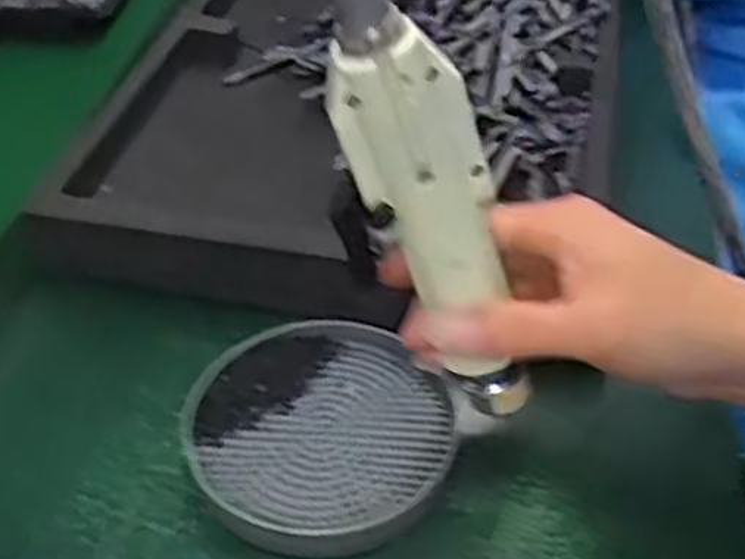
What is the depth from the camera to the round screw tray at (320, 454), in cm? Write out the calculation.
Edges: (180, 438), (459, 440)
Actual size across the view ≈ 12.1 cm
Size in the image = √((459 − 180)² + (440 − 438)²) = 279 px
Focal length ≈ 950 px
Distance = focal length × actual size / size in the image = 950 × 12.1 / 279 = 41.2 cm
